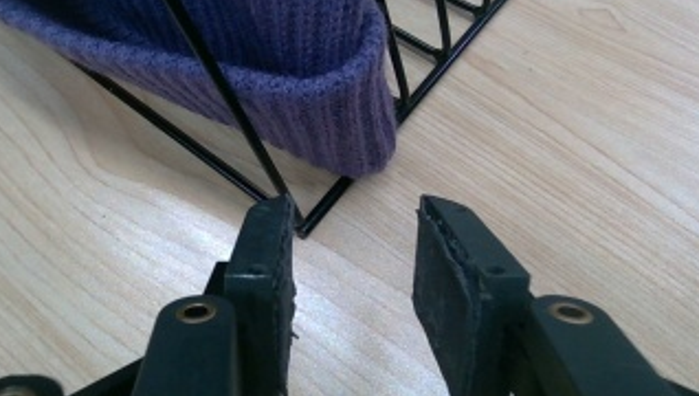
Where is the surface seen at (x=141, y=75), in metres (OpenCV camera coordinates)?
(-0.060, -0.036, 0.135)

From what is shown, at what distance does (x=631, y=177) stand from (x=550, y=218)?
0.038 meters

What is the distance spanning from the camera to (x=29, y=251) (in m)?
0.152

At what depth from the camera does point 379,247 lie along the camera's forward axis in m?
0.162

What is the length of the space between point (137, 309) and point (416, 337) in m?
0.089

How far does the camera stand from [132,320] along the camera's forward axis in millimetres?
145

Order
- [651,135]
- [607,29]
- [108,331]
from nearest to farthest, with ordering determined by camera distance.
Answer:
[108,331]
[651,135]
[607,29]

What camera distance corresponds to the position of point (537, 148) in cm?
18.5

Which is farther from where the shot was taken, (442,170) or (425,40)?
(425,40)

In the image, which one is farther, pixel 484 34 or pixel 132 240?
pixel 484 34

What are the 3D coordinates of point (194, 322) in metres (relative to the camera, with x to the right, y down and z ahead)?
(-0.021, 0.017, 0.064)

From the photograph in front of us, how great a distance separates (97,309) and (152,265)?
0.021 m

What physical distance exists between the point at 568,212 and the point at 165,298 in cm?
14.1

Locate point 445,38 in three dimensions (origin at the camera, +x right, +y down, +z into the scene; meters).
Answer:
(0.038, -0.064, 0.195)

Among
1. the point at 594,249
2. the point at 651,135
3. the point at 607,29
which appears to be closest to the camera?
the point at 594,249

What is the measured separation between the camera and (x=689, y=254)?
17.0cm

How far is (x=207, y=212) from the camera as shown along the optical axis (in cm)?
16.3

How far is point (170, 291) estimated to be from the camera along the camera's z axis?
15.0 centimetres

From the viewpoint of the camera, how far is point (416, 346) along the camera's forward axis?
0.149 metres

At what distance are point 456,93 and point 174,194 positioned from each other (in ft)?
0.378

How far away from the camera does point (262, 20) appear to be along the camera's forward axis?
0.109m

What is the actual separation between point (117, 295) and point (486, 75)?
6.35 inches

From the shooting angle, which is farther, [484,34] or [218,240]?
[484,34]
